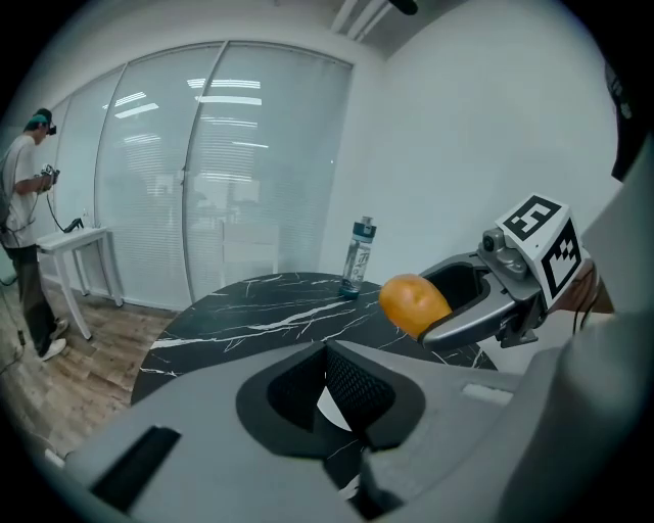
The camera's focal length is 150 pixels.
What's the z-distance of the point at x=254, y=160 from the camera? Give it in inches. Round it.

36 inches

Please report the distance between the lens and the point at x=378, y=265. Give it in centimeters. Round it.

87 centimeters

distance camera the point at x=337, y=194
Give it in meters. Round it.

1.17 meters

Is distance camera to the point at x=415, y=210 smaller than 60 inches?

yes

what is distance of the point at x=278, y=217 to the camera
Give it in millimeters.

1117 millimeters

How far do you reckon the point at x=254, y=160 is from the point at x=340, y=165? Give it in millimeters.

639 millimeters

